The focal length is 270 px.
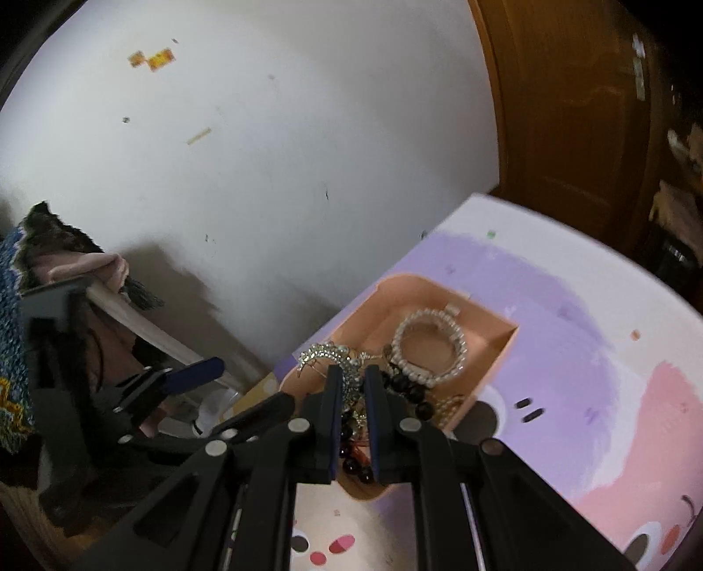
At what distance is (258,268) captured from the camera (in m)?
0.767

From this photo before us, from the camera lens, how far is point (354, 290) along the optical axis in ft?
3.502

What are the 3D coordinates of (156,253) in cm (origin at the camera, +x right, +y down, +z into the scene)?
(-50.8, -12.9, 55.2)

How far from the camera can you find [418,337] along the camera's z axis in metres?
0.256

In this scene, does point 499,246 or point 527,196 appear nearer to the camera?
point 499,246

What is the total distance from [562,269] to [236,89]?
0.752 metres

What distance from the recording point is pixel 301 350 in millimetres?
296

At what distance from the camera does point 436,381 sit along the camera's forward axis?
19.9 cm

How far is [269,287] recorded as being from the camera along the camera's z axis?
2.695ft

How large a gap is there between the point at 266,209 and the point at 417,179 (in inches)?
24.10

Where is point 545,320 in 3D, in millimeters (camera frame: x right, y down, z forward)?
(196, 18, 222)

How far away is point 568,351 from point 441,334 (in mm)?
134

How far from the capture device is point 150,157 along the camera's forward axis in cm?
42.6

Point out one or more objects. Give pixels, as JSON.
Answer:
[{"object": "pearl bracelet", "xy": [429, 352]}]

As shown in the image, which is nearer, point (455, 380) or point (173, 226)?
point (455, 380)

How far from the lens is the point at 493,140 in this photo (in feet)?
3.692

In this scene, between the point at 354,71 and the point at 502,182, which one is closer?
the point at 354,71

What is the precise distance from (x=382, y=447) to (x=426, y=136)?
109.9 centimetres
